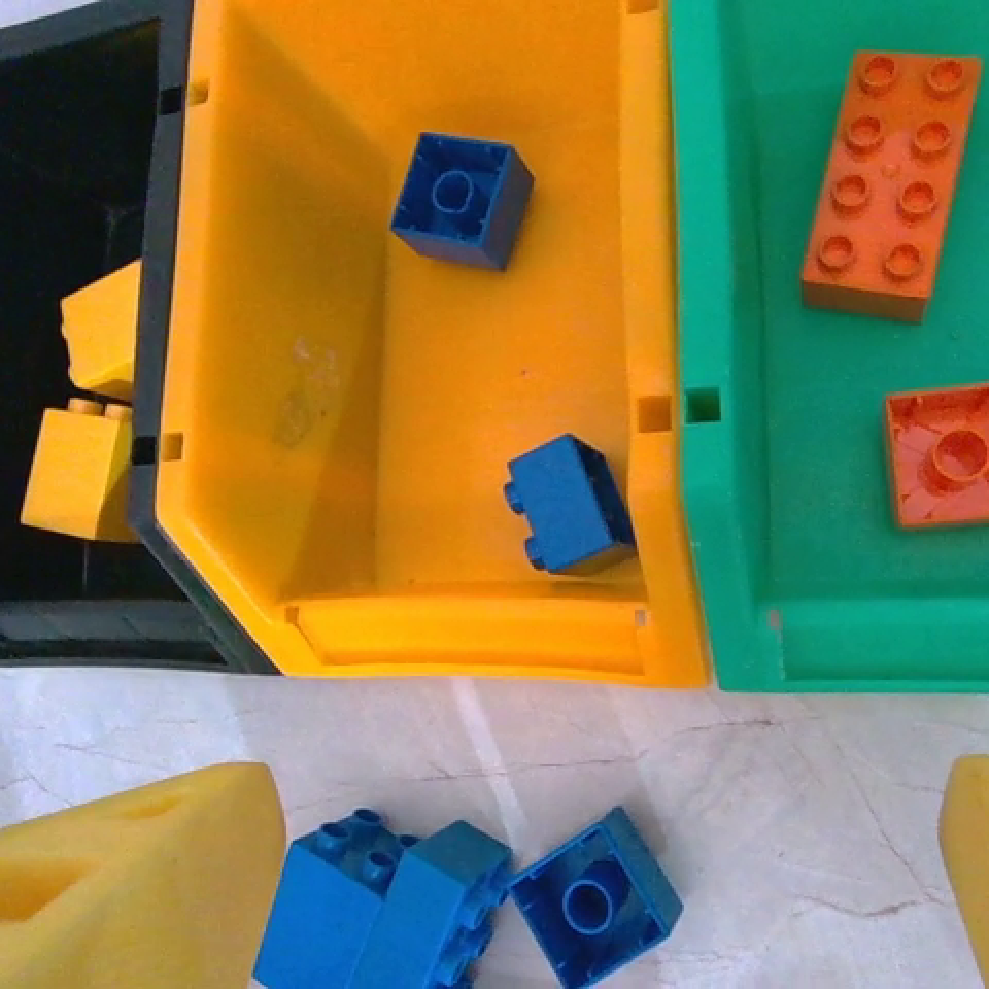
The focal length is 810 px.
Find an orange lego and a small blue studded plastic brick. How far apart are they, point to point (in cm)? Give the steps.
Orange lego: at (905, 112), depth: about 20.2 cm
Small blue studded plastic brick: at (561, 485), depth: about 20.5 cm
Offset across the image: about 12.8 cm
Depth offset = 20.5 - 20.2 = 0.3 cm
Distance = sqrt(offset across the image^2 + depth offset^2) = sqrt(12.8^2 + 0.3^2) = 12.8 cm
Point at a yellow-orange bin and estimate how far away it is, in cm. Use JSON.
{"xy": [355, 386], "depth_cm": 24.5}
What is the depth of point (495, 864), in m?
0.222
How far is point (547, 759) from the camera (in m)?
0.234
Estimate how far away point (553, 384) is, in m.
0.242
